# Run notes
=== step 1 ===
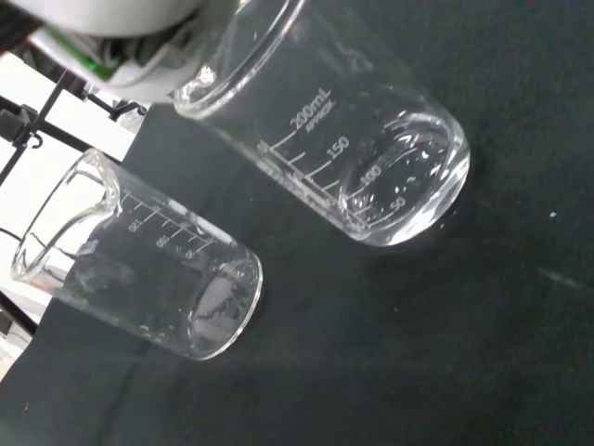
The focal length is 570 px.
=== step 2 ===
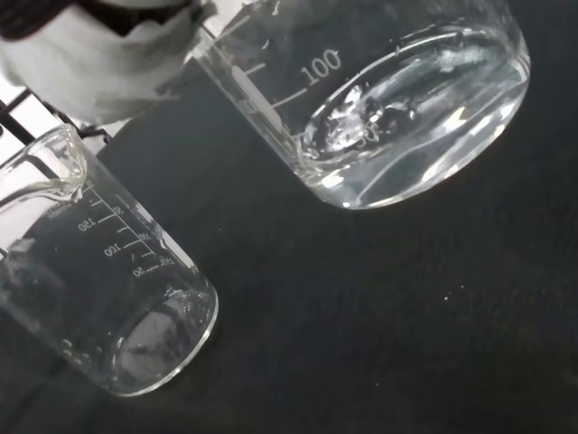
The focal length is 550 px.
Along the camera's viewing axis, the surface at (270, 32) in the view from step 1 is 16.6 cm out.
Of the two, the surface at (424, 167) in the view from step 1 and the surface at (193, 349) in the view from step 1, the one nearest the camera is the surface at (424, 167) in the view from step 1.
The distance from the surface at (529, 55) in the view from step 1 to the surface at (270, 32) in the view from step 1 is 12.1 cm.
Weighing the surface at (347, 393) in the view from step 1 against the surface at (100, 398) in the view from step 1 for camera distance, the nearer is the surface at (347, 393) in the view from step 1.
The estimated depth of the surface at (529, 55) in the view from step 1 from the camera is 23.1 cm.
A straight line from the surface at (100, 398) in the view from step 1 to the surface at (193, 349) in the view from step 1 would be 10.8 cm long.
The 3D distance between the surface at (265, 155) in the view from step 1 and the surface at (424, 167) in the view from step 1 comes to 5.9 cm.
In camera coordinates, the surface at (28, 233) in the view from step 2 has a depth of 18.6 cm.
